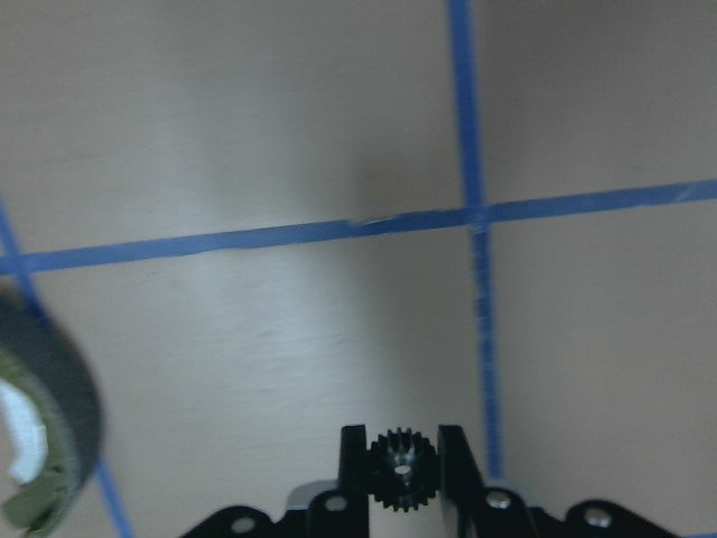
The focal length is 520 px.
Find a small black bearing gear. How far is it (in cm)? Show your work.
Pixel: (404, 470)
Endpoints: (403, 432), (403, 510)
Apparent size = 510 - 432 = 78 px
Physical size ~ 2.1 cm
Distance = focal length * physical size / apparent size = 520 * 2.1 / 78 = 14.0 cm
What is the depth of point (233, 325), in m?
0.28
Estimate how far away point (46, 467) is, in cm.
29.9
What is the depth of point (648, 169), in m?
0.25
